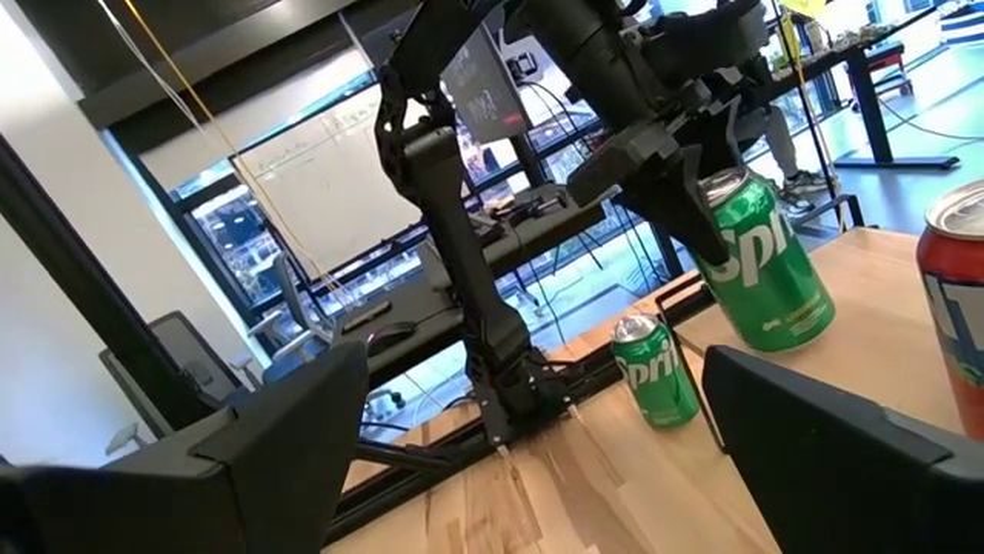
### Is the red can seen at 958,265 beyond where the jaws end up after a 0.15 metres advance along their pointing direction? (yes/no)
no

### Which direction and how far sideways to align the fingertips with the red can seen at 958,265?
right by 0.154 metres

